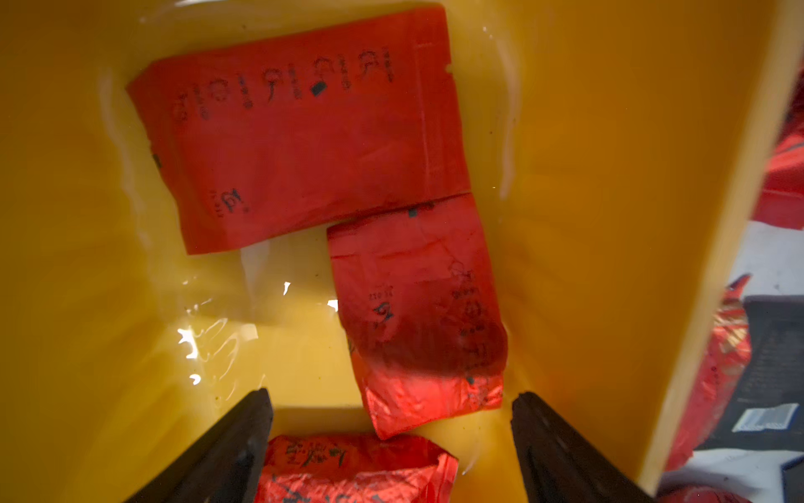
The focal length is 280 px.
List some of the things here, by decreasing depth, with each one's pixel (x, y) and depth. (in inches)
- red packet: [339, 468]; 4.7 in
- red packet: [728, 353]; 4.4 in
- red packet: [418, 314]; 3.8 in
- red packet: [251, 143]; 3.3 in

